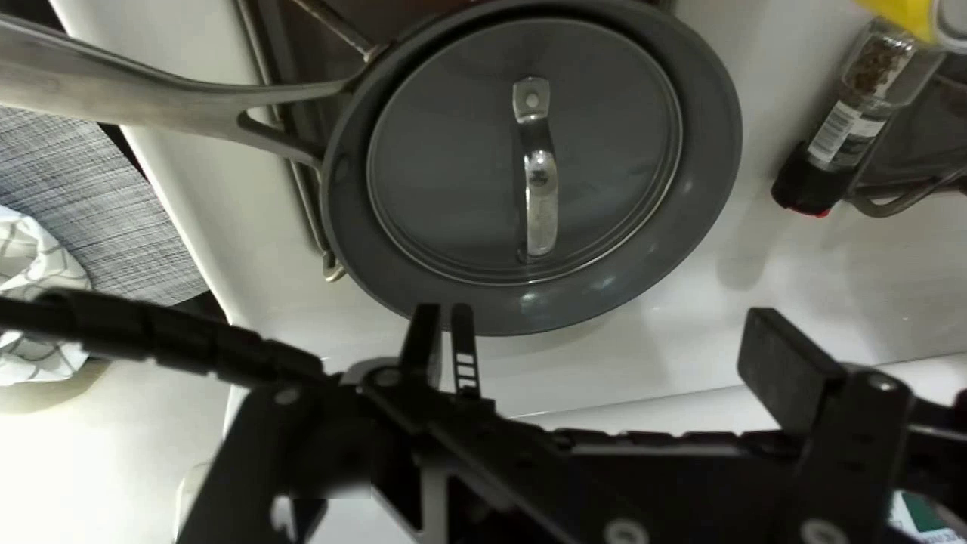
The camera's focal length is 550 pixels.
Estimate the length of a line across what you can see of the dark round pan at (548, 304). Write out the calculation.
Physical size ≈ 20.2 cm
Edge pixels: (322, 167), (737, 167)
Apparent size = 737 - 322 = 415 px
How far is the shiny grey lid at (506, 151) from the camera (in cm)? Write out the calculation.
Physical size ≈ 15.5 cm
Edge pixels: (369, 151), (680, 151)
Apparent size = 680 - 369 = 311 px
Distance from the camera = focal length * physical size / apparent size = 550 * 15.5 / 311 = 27.4 cm
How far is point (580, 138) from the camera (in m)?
0.27
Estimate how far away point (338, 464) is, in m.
0.11
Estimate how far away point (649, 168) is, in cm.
29.1
